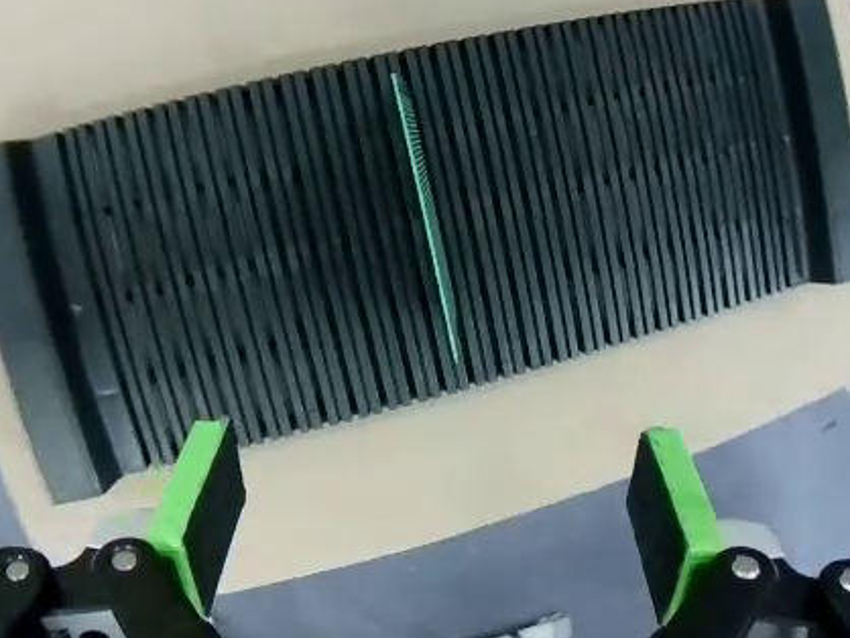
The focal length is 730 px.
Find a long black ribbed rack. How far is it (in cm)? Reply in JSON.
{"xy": [623, 177], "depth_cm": 37.9}
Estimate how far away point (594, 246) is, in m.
0.38
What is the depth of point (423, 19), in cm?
37.7
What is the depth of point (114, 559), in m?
0.10
